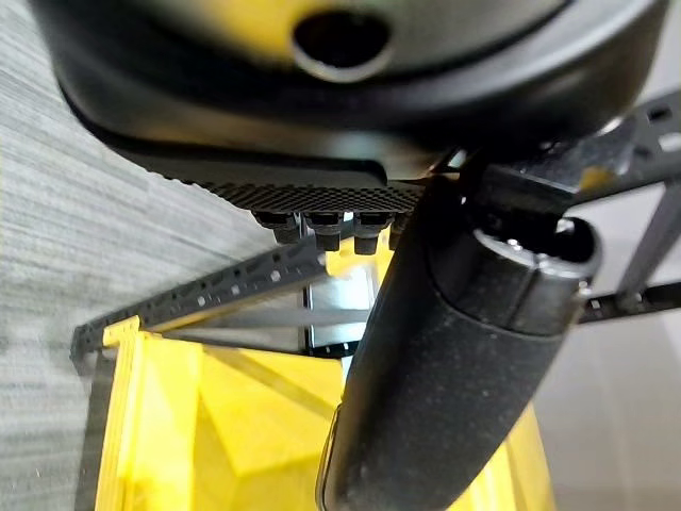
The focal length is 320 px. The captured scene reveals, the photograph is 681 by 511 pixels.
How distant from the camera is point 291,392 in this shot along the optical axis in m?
0.589

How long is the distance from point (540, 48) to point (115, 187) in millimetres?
734

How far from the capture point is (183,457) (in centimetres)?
41.0

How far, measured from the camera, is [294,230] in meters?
0.158

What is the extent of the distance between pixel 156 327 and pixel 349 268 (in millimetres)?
276

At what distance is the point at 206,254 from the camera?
2.345ft

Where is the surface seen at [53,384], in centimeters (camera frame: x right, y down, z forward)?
(-44.5, 17.2, 46.5)

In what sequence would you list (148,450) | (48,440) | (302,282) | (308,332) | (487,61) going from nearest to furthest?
(487,61) < (302,282) < (148,450) < (48,440) < (308,332)

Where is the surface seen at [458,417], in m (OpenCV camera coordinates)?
(0.021, 0.031, 0.066)

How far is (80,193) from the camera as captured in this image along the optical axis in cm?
54.5

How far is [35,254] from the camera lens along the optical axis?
0.481 metres

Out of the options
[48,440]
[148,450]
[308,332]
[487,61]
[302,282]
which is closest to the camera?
[487,61]

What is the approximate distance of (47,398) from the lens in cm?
45.7

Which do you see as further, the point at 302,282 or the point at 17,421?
the point at 17,421

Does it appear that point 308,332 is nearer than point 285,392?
No

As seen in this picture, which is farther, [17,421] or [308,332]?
[308,332]

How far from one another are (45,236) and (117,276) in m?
0.114

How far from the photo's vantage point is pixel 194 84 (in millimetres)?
44

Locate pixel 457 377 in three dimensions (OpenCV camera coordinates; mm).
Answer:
(19, 21, 62)

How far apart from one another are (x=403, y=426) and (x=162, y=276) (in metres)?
0.680

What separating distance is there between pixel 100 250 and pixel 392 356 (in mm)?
662

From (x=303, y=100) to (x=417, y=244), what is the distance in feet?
0.104

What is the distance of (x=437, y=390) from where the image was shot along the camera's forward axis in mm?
64
